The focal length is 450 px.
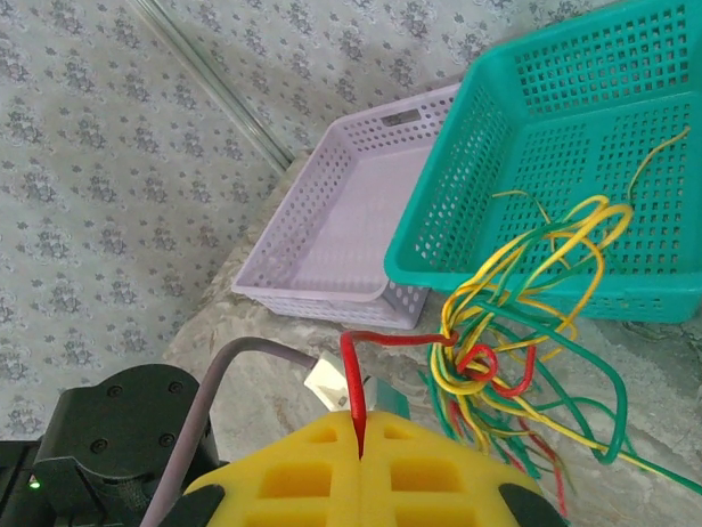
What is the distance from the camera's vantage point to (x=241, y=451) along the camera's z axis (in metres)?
0.506

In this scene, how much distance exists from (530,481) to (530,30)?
59.0 centimetres

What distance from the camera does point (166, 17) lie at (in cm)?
77.0

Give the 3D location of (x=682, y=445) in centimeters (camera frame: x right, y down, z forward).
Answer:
(22.2, 12.2, 29.2)

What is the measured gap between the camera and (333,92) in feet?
2.496

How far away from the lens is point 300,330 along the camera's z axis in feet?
1.924

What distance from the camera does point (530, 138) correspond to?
56.0 centimetres

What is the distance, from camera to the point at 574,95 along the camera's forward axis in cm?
52.3

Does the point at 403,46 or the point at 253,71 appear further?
the point at 253,71

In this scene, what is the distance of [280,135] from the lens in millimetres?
925

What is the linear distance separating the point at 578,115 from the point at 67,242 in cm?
74.7

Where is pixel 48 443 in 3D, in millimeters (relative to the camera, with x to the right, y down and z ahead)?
(-125, 74, 183)

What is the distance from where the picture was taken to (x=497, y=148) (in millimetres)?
541

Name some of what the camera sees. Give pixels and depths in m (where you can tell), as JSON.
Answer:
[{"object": "teal basket", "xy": [470, 186], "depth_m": 0.501}, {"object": "cables", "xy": [509, 334]}]

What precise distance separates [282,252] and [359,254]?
117mm

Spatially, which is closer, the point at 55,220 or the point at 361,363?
the point at 361,363

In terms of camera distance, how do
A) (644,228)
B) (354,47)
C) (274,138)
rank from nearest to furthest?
(644,228)
(354,47)
(274,138)

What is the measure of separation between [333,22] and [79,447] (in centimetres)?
63.5
